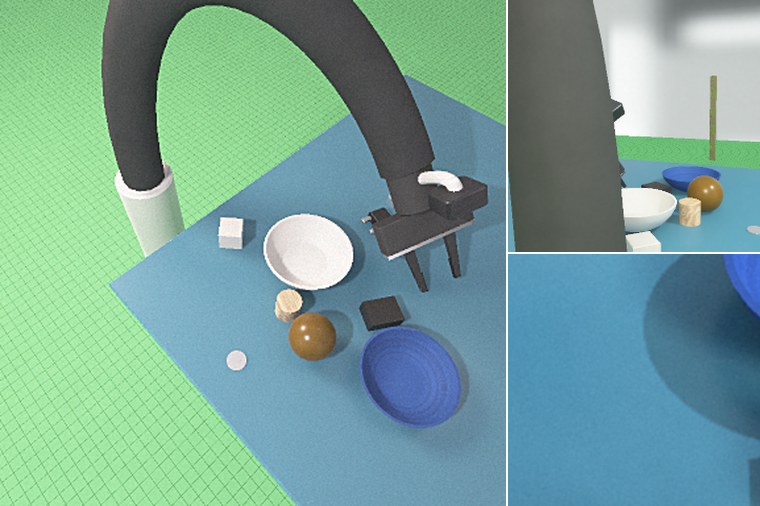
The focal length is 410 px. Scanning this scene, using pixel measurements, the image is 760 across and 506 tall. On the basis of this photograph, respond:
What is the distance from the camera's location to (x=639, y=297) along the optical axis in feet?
0.649

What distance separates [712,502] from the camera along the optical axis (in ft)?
0.471

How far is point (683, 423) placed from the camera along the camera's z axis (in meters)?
0.161

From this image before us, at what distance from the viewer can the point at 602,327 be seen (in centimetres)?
19.0
